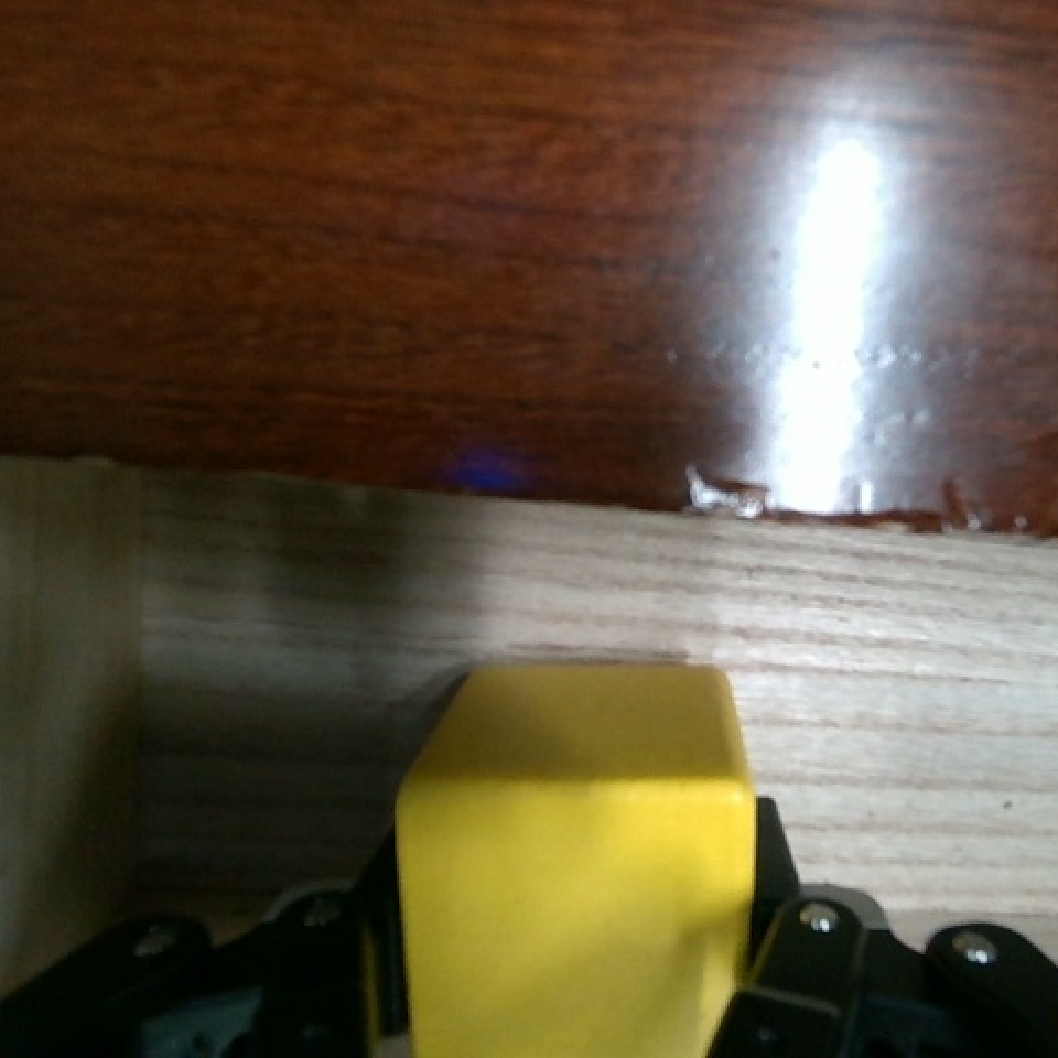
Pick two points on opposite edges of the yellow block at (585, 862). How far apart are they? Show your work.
Actual size ≈ 4.9 cm
Edges: (400, 862), (752, 862)
Size in the image = 752 - 400 = 352 px
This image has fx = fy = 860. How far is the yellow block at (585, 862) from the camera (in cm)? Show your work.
Depth = focal length · actual size / size in the image = 860 · 4.9 / 352 = 12.0 cm
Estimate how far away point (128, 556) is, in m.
0.153
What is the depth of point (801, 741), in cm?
18.1
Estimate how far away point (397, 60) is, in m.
0.074
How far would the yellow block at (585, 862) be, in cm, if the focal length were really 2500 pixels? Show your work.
Depth = focal length · actual size / size in the image = 2500 · 4.9 / 352 = 34.8 cm
